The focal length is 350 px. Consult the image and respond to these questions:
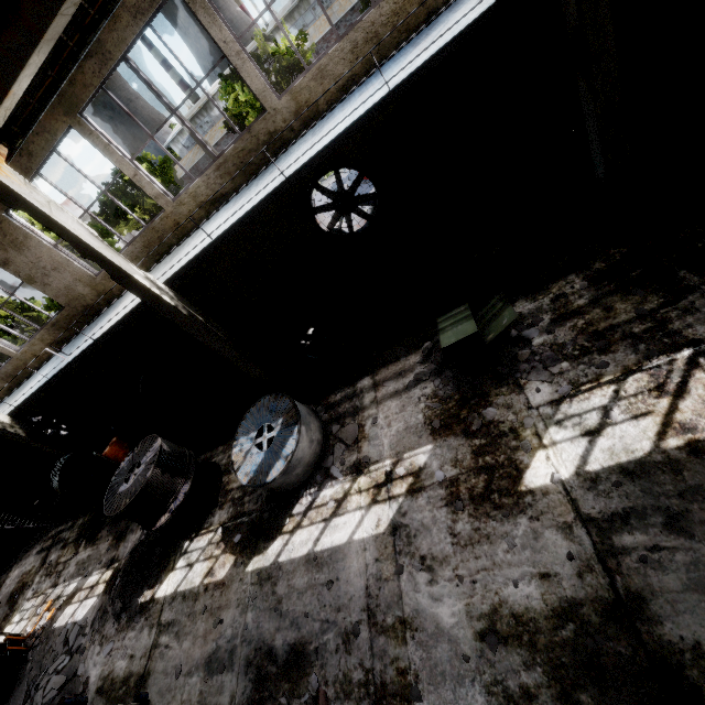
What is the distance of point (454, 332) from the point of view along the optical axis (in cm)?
663

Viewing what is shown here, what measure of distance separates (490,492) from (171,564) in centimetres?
816

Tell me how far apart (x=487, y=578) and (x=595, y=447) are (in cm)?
233

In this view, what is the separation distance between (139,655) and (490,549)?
816 centimetres

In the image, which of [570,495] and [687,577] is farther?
[570,495]

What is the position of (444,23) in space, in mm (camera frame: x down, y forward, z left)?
(-6435, 6898, -1800)

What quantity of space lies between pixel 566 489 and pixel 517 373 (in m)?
2.05

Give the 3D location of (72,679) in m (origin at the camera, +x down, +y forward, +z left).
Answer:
(7.96, 8.59, 6.83)

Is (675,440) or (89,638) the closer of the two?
(675,440)

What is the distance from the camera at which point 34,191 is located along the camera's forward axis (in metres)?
7.12

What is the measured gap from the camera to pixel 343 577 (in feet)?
19.6

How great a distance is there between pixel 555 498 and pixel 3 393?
68.5 ft

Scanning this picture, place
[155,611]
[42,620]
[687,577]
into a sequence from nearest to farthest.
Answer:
[687,577]
[155,611]
[42,620]

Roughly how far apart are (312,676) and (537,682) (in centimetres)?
326

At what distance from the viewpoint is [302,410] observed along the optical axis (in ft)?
25.7

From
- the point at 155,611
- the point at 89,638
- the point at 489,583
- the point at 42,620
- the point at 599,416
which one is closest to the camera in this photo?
the point at 489,583

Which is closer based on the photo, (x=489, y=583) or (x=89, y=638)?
(x=489, y=583)

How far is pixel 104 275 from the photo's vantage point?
11594 mm

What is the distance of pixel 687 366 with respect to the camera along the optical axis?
4.80m

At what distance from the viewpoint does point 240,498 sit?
8.73m

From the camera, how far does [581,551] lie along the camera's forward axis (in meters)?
4.36

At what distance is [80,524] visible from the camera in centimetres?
1330

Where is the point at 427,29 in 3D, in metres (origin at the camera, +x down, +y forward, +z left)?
(-6.90, 7.52, -1.61)
